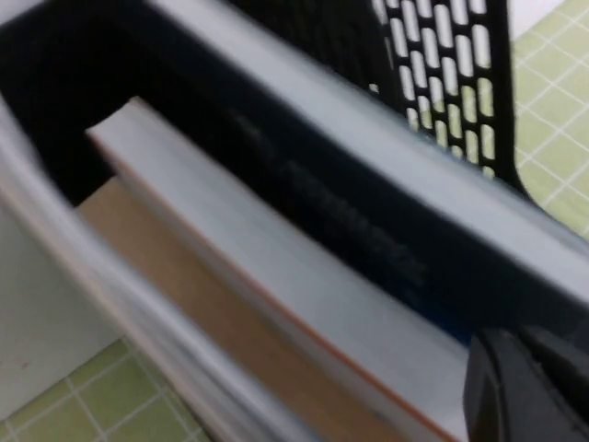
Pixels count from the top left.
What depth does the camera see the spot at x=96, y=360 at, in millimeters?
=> 458 mm.
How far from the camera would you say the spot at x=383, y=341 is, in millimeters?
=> 158 mm.
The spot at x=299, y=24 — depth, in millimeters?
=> 314 mm.
